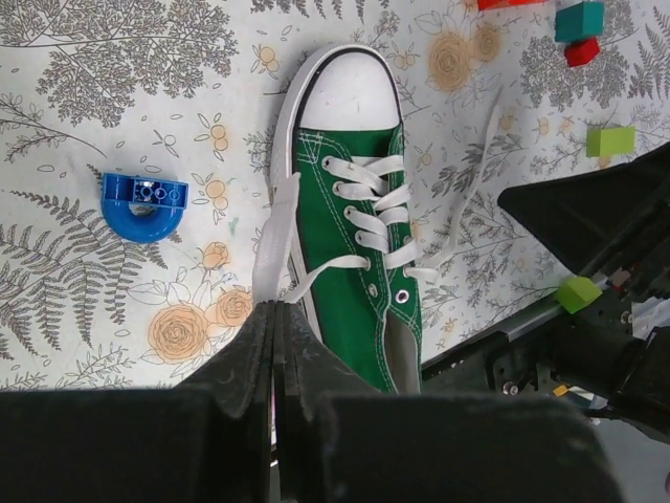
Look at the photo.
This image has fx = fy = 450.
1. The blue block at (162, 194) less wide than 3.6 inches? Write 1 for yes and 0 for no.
1
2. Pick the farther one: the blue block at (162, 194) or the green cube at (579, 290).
the green cube
